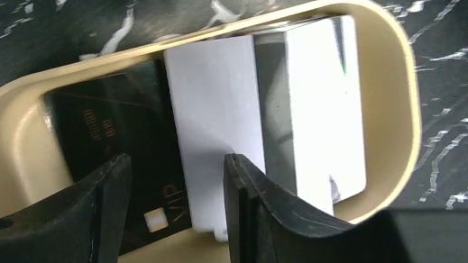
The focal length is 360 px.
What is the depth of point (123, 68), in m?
0.157
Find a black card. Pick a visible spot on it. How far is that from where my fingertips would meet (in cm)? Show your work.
Where the fingertips would meet: pixel (177, 159), depth ≈ 14.9 cm
Black card: pixel (114, 113), depth ≈ 16.0 cm
Ahead = object depth - fingertip depth = 16.0 - 14.9 = 1.1 cm
Right of the fingertips ≈ -2.9 cm
Down from the fingertips ≈ -1.9 cm
Total distance = √(ahead² + right² + down²) = √(1.1² + (-2.9)² + (-1.9)²) = 3.6 cm
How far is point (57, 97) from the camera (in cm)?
15.4
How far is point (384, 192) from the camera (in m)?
0.171
